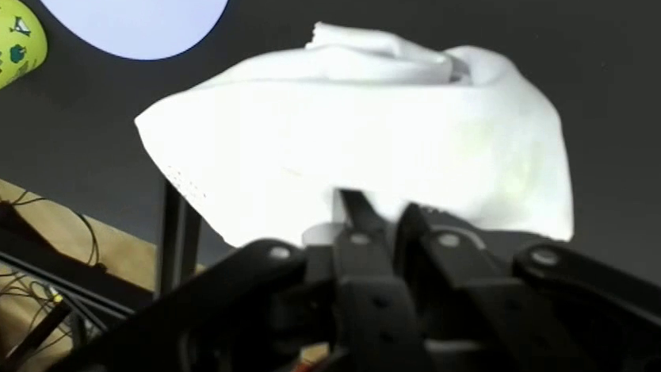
Question: What's the range from the camera to the point at (294, 77)? Measure in meters. A rough figure will do. Answer in a sentence.
Answer: The point at (294, 77) sits about 0.17 meters away.

Question: is the white cloth at pixel (360, 128) behind the point at (229, 297) depth-wise
Answer: yep

Question: Camera-to-point at (418, 16) range? Measure in meters. A rough figure will do. Tell me briefly.
Answer: Close to 0.47 meters.

Question: Distance between the white cloth at pixel (360, 128) and the point at (36, 120) please
Measure in meters. A rough figure will do. Answer in a sentence.
Answer: They're about 0.65 meters apart.

Question: Quick one: the point at (513, 13) or the point at (36, 120), which is farther out from the camera? Answer in a sentence.
Answer: That would be the point at (36, 120).

Question: Depth reading at the point at (341, 332)? Measure in meters. A rough figure will do. Tell me briefly.
Answer: Close to 0.10 meters.

Question: Estimate how far from the lens the point at (598, 146) is. Measure in meters. A rough figure will do. Tell me briefly.
Answer: Maybe 0.49 meters.

